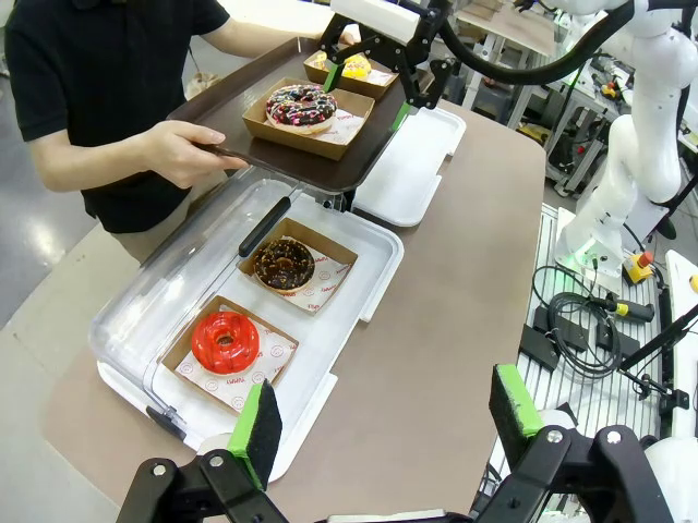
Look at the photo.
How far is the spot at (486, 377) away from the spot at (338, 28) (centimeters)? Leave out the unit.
52.5
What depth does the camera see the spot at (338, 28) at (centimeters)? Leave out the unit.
37.3
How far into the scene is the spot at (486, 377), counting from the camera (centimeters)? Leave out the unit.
57.3
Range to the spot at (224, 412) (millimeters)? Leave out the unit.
477
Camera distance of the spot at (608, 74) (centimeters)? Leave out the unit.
201.3
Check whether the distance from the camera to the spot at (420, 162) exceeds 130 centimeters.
No.
